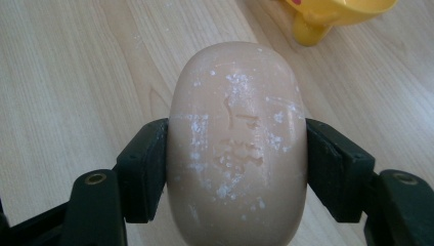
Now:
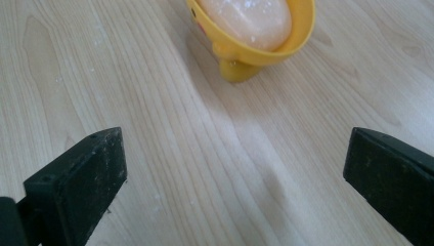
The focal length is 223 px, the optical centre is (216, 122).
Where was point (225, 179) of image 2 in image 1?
hidden
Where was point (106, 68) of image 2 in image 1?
[180, 28]
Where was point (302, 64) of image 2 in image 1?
[355, 35]
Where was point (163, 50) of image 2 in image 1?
[230, 15]
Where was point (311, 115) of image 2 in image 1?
[363, 81]
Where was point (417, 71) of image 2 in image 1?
out of view
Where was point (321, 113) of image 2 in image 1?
[371, 80]
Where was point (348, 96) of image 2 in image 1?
[395, 67]
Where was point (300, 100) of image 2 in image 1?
[353, 68]
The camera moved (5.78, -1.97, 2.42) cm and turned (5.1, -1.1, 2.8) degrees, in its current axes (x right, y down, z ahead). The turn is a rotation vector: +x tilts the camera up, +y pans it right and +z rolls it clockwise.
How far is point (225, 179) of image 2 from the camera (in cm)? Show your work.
In image 1: hidden, so can't triangulate
Depth by eye ≈ 15.3 cm
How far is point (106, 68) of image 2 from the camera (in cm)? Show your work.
In image 1: (180, 28)
Lens distortion: small
Without the rotation = (180, 28) rotated by (-5.1, 1.1, -2.8) degrees = (182, 53)
Parallax in x = 182 − 106 = 76 px
Pixels from centre = 182 − 216 = -34 px
Depth = (focal length × move right − pixels from centre × move ahead) ÷ parallax = (223 × 5.78 − (-34) × 2.42) ÷ 76 = (1288.94 − (-82.28)) ÷ 76 = 1371.22 ÷ 76 = 18.0 cm
